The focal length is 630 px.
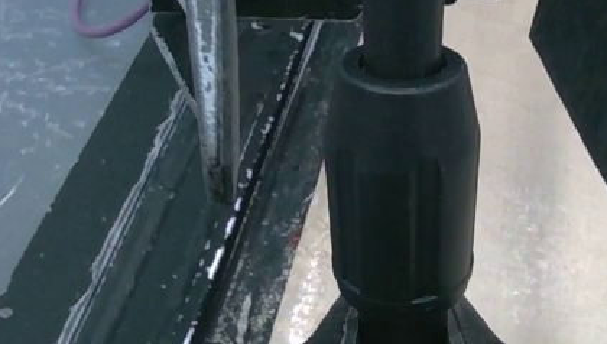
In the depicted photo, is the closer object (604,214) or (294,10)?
(294,10)

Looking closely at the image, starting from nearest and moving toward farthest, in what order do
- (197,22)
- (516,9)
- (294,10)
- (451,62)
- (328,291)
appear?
(451,62) → (197,22) → (294,10) → (328,291) → (516,9)

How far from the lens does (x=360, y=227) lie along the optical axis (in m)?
0.095

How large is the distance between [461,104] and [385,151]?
0.013 m

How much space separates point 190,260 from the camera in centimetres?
35.8

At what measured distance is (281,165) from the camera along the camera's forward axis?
38.8cm

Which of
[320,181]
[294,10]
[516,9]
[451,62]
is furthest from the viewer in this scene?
[516,9]

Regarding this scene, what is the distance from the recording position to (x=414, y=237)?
0.304 feet

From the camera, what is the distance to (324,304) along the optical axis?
0.328 metres

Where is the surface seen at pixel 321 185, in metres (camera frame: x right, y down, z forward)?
(0.012, 0.008, 0.367)

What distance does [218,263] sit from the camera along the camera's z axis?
355 mm

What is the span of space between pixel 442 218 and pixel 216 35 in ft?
0.198

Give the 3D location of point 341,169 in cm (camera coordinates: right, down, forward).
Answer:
(0.6, 0.0, 9.3)

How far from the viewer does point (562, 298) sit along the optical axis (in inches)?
11.69

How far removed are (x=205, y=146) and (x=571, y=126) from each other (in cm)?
28.4

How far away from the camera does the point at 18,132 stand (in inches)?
17.11

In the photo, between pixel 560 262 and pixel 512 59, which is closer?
pixel 560 262

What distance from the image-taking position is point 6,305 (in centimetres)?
36.5

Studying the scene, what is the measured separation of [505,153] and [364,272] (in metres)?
0.273

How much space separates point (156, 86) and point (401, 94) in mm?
366

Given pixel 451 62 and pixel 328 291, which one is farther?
pixel 328 291

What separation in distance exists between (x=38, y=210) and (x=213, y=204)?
0.104 meters

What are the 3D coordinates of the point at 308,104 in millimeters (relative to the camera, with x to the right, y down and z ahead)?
(5, -43, 409)
